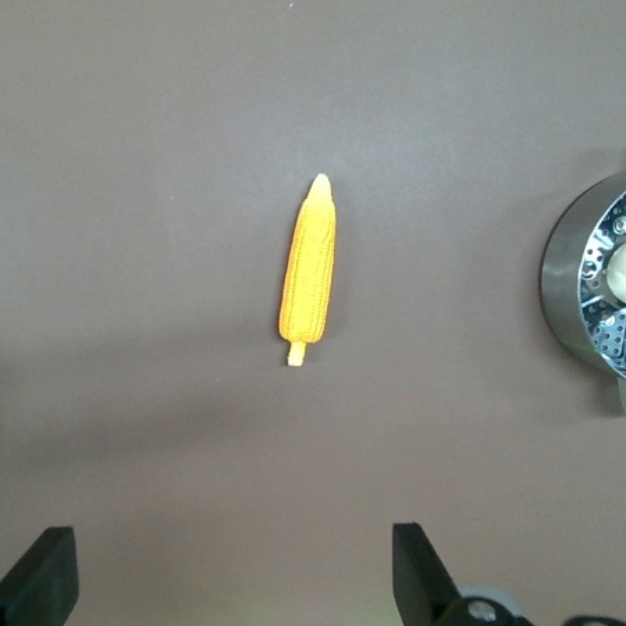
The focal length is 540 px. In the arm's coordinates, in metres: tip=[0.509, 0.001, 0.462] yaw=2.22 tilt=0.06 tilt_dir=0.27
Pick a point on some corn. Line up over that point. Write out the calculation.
Corn: at (310, 265)
Where the gripper would land: (267, 318)
Error right in the image ≈ 0.048 m
Error up in the image ≈ 0.063 m
Image right, in the arm's axes = (cos(yaw), sin(yaw)) = (cos(2.22), sin(2.22)) = (-0.605, 0.797)
Image up, in the arm's axes = (-sin(yaw), cos(yaw)) = (-0.797, -0.605)
Move = error right × image right + error up × image up = 0.048 × (-0.605, 0.797) + 0.063 × (-0.797, -0.605) = (-0.079, 0.000) m
Target = tip + move = (0.509, 0.001) + (-0.079, 0.000) = (0.430, 0.001) m
Distance to move = √((-0.079)² + 0.000²) = 0.079 m
Already lined up (within 0.02 m)? 0.079 ≥ 0.02, so no
